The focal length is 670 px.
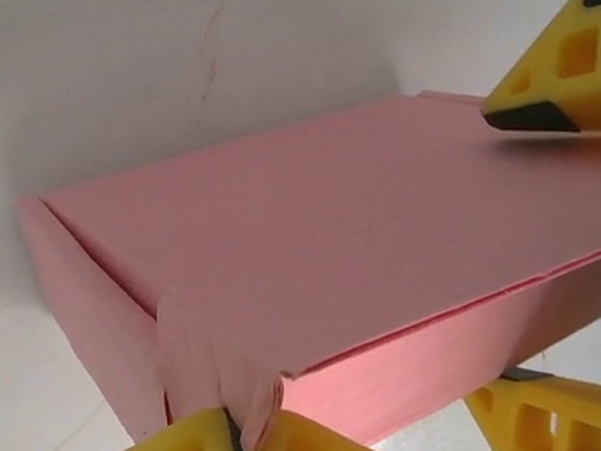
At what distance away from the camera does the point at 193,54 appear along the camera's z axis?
0.22m

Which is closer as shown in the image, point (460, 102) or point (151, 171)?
point (151, 171)

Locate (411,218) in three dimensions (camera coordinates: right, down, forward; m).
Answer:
(0.024, -0.002, 0.151)

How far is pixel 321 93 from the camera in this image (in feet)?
0.81

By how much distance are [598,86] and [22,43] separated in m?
0.16

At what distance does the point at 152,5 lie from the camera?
0.705 feet

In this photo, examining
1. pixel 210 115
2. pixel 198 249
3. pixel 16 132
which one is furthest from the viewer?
pixel 210 115

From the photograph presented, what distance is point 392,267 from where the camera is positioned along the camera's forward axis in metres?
0.13

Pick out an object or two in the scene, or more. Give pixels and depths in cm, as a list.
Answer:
- box (370, 287): 12.1 cm

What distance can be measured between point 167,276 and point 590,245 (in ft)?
0.27

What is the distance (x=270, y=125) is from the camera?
23.6 cm

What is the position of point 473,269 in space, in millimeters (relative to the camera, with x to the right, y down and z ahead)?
(32, 8, 128)

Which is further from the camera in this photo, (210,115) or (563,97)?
(210,115)

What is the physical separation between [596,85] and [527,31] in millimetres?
163

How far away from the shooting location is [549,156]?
182mm

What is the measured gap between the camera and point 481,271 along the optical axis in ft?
0.42

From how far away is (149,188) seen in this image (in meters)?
0.19

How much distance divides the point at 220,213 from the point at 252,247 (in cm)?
2.5
